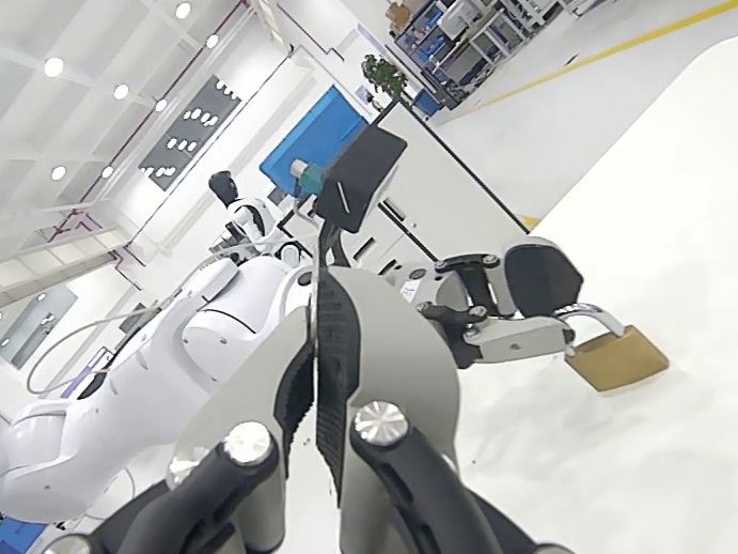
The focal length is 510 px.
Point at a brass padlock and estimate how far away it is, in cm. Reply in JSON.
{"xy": [611, 363], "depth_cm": 29.3}
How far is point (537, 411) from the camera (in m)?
0.348
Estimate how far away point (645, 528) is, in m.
0.229
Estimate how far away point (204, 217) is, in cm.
559.1
